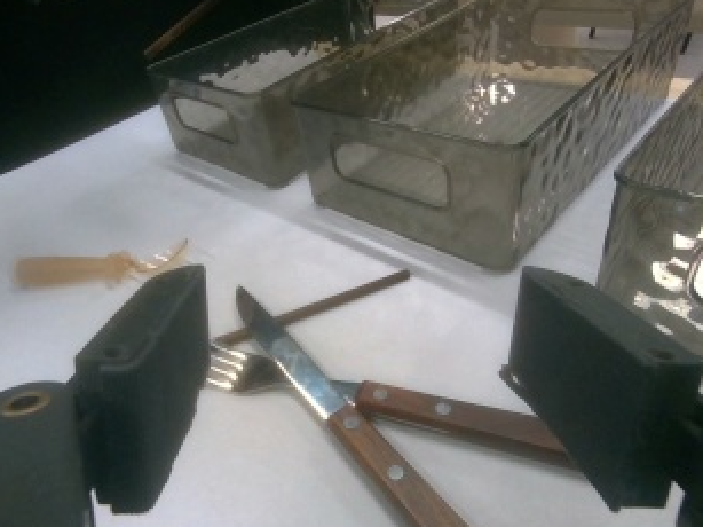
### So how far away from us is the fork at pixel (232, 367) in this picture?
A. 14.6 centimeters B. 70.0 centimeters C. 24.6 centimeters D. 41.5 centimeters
C. 24.6 centimeters

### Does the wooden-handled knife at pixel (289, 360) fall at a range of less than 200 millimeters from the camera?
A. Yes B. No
B. No

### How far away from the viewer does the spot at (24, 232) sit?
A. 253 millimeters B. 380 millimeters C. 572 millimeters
B. 380 millimeters

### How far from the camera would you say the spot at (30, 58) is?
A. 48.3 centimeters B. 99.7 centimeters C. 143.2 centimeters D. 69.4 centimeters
B. 99.7 centimeters

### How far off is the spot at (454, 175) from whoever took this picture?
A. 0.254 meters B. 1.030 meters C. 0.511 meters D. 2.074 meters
A. 0.254 meters

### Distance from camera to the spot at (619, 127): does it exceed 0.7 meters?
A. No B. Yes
A. No

